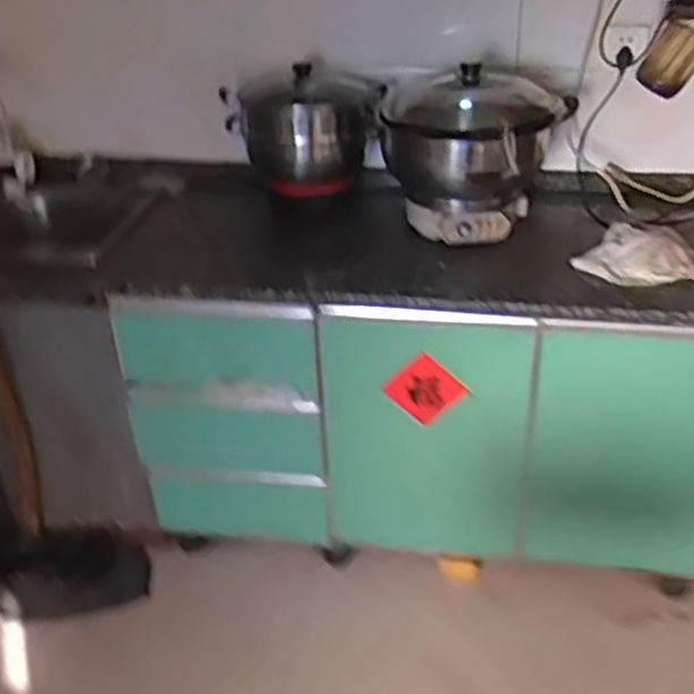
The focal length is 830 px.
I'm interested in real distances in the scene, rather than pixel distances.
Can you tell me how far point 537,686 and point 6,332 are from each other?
131.4 centimetres

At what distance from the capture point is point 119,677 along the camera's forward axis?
5.518 feet

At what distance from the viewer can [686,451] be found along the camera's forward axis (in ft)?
5.642

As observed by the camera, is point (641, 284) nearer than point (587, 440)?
Yes

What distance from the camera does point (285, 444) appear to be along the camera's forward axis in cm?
168.6

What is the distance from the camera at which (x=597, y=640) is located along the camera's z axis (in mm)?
1743

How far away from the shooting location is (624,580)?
1814mm

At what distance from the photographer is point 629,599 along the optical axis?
1798 millimetres

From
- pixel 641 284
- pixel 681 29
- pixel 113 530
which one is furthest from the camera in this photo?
pixel 113 530

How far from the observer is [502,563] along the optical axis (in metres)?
1.851

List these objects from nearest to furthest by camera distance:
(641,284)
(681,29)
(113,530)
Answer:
(641,284)
(681,29)
(113,530)

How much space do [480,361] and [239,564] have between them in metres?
0.778

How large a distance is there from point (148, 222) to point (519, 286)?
2.951 feet

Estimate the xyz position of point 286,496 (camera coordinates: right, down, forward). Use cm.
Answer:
(-13.1, 32.3, 178.0)

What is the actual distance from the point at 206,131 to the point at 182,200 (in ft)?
0.562

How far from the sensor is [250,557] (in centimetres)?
189.1

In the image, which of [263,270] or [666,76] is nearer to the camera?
[666,76]

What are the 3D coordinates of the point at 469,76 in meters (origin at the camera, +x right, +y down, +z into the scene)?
(0.240, -0.530, 1.628)

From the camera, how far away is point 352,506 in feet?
5.808

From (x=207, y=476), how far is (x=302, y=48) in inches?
36.59

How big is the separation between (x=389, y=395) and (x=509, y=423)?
0.840 feet

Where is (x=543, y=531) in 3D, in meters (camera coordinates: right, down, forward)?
(0.437, 0.412, 1.843)

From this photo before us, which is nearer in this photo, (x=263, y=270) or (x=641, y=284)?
(x=641, y=284)
